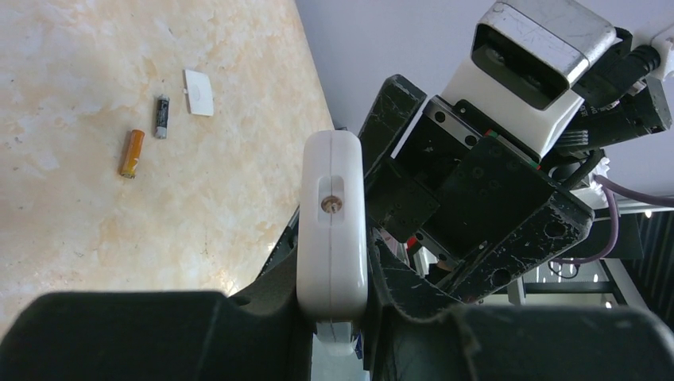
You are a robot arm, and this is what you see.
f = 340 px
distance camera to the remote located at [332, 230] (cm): 8.3
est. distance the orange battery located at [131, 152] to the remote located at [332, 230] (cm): 28.2
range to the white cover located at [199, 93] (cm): 38.6
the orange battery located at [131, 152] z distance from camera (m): 0.295
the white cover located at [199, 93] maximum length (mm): 50
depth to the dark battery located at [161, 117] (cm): 32.9
